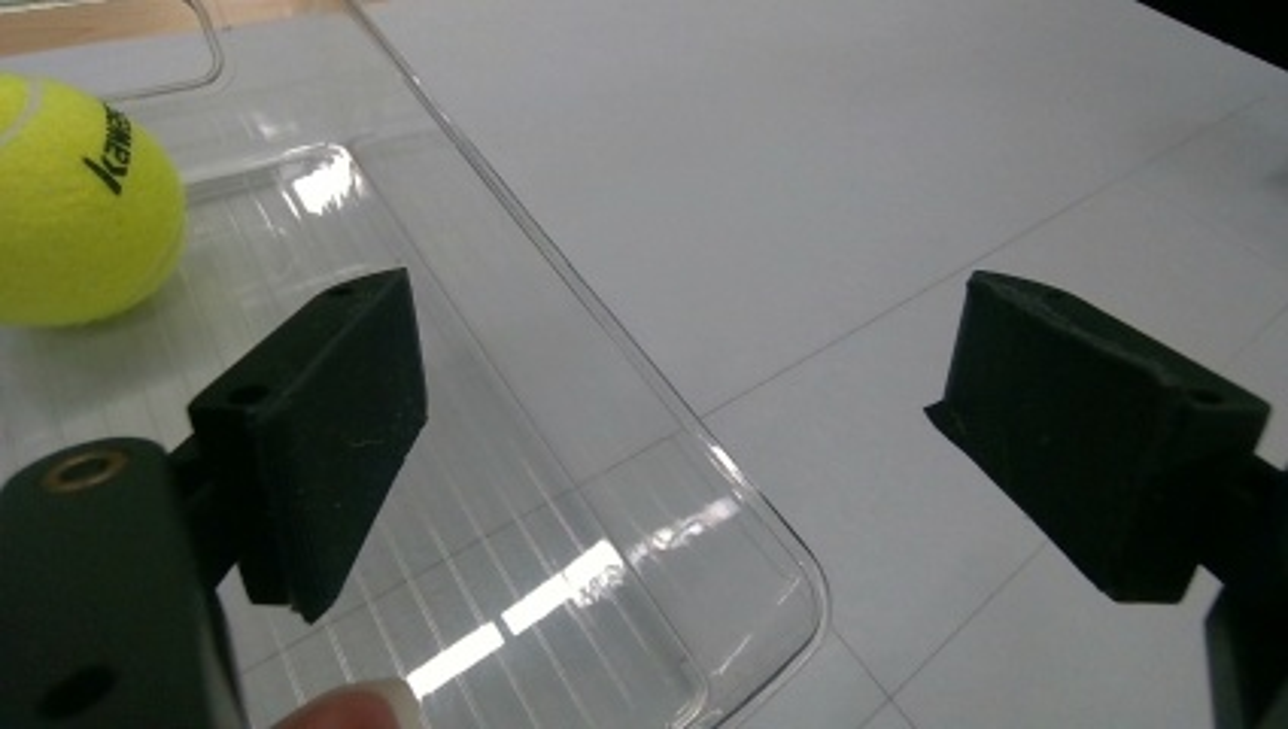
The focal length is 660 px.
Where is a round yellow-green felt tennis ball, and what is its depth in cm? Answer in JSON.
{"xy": [68, 208], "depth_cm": 17.0}
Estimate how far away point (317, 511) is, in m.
0.07
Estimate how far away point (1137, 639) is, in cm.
18.6
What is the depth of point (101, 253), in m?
0.18
